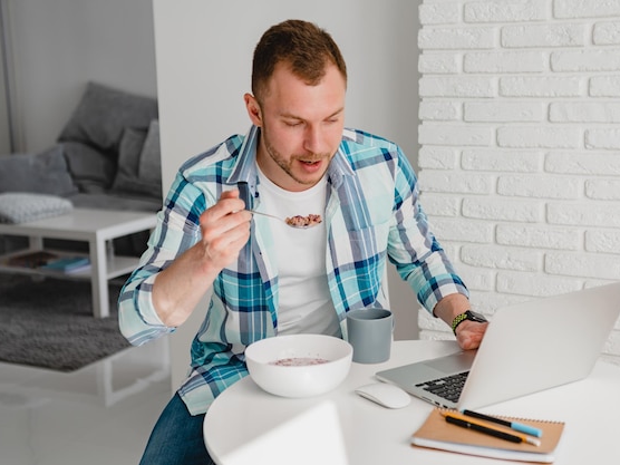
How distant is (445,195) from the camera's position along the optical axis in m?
2.28

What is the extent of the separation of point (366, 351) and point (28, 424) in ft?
6.31

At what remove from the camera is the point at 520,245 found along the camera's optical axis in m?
2.21

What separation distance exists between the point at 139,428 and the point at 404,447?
77.0 inches

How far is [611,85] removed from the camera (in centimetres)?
204

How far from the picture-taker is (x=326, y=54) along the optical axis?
1.55 m

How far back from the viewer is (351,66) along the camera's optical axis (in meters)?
2.48

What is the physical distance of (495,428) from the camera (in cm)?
112

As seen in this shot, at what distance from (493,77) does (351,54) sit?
18.8 inches

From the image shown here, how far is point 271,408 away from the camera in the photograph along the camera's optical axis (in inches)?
49.2

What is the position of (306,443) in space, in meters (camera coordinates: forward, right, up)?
(1.14, -0.01, -0.29)

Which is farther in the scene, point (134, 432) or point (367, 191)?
point (134, 432)

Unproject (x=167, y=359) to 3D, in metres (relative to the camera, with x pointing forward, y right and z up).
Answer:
(3.64, -0.62, -0.55)

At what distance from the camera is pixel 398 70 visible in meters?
2.43

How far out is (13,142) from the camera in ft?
19.8

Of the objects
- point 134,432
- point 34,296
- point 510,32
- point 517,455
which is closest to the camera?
point 517,455

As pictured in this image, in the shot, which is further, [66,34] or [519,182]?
[66,34]

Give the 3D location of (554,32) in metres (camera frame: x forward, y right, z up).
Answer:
(2.07, 0.61, 0.50)

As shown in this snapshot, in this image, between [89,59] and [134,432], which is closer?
[134,432]

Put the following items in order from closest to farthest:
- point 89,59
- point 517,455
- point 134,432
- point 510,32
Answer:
point 517,455, point 510,32, point 134,432, point 89,59

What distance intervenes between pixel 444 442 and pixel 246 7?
1.79 metres

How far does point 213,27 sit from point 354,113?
52cm

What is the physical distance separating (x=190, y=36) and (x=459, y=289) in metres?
1.36
